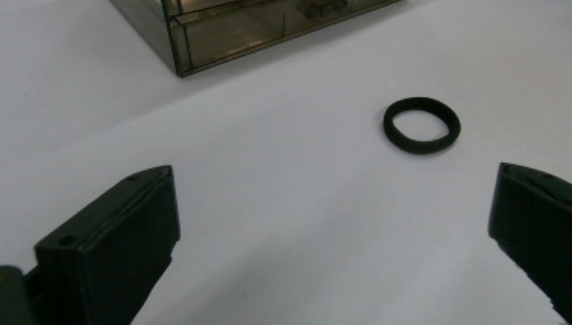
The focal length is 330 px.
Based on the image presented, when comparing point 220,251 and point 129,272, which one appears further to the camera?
point 220,251

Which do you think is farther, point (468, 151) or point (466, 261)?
point (468, 151)

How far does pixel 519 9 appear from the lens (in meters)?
0.32

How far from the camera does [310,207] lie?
6.23 inches

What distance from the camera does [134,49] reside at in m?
0.22

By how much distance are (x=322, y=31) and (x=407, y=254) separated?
18.2 centimetres

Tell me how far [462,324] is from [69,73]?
243mm

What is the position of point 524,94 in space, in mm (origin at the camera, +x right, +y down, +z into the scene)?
(173, -49, 229)

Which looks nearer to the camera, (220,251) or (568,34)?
(220,251)

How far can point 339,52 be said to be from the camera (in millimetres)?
240

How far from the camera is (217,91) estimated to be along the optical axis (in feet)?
0.66

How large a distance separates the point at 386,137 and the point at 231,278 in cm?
11.6

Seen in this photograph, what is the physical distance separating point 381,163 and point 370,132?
2.2 cm

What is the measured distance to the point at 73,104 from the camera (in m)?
0.19

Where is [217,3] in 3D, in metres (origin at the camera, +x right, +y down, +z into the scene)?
(-0.039, -0.090, 0.187)

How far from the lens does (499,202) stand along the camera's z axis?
80mm

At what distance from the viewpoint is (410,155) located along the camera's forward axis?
0.18 m
